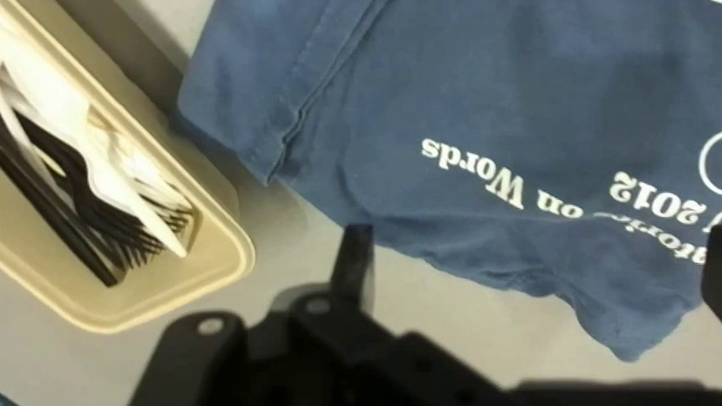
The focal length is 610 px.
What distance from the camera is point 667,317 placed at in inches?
11.01

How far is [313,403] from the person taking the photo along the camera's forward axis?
0.398ft

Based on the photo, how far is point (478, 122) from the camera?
0.828ft

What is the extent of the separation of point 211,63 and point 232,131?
33 millimetres

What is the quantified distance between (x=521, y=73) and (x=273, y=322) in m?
0.161

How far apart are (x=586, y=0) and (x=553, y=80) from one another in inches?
1.29

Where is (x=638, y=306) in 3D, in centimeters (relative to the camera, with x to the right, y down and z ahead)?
(12.9, 4.8, 27.8)

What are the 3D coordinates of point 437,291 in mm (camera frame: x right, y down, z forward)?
(50, 57, 397)

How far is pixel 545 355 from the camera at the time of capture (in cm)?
41.5

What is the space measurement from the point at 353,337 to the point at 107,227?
1.089ft

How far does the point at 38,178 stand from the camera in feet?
1.264

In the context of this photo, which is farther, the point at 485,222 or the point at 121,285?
the point at 121,285

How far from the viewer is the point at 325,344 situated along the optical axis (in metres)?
0.107

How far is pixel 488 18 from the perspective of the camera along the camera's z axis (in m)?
0.237

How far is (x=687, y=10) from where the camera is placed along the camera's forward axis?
0.200 meters

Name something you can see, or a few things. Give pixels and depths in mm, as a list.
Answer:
- blue cloth (500, 63): 241 mm
- beige tray (215, 265): 360 mm

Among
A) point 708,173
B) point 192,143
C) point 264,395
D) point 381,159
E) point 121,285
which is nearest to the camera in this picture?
point 264,395

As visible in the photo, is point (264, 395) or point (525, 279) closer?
point (264, 395)
